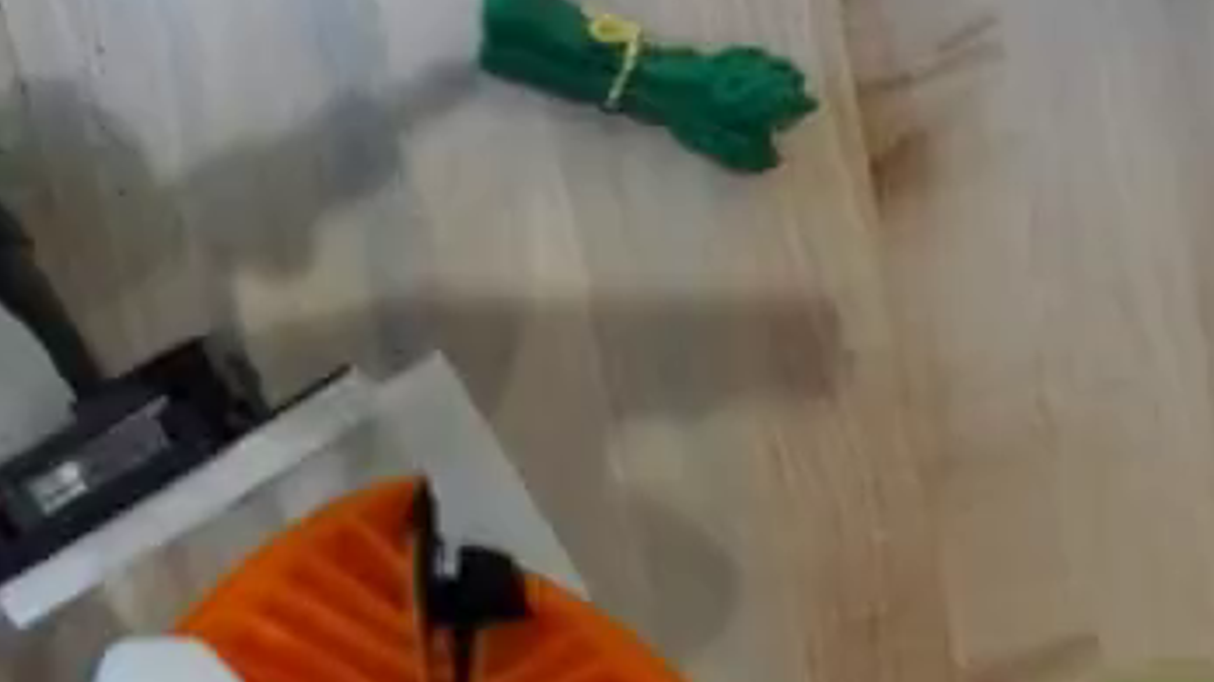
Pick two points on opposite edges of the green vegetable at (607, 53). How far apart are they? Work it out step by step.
Real span ≈ 9.6 cm
Opposite edges: (481, 3), (790, 126)
Span in the image = √((790 − 481)² + (126 − 3)²) = 333 px
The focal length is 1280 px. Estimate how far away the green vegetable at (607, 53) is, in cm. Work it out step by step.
Depth = focal length × real span / span in the image = 1280 × 9.6 / 333 = 36.9 cm
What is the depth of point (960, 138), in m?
0.390
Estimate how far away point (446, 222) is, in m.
0.397
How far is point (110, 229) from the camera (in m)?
0.401
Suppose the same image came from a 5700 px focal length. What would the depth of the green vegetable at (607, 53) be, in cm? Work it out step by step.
Depth = focal length × real span / span in the image = 5700 × 9.6 / 333 = 164.3 cm
